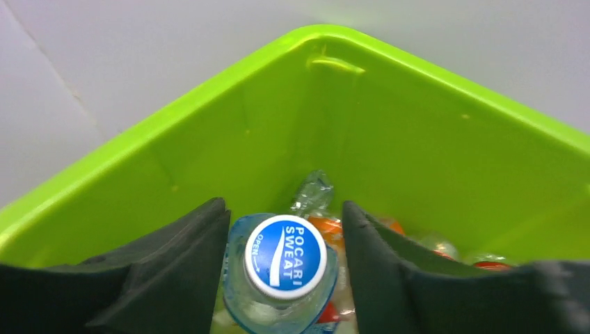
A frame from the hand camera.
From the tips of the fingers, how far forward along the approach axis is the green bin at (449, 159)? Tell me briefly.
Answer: Approximately 8.4 centimetres.
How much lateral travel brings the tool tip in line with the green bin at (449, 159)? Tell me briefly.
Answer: Close to 13.4 centimetres to the right.
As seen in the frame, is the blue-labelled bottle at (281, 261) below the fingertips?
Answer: Yes.
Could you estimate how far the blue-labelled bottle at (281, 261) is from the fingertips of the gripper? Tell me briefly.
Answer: Close to 2.8 centimetres.
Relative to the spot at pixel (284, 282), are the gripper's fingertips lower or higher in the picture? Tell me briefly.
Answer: In the picture, the gripper's fingertips appear higher than the spot at pixel (284, 282).
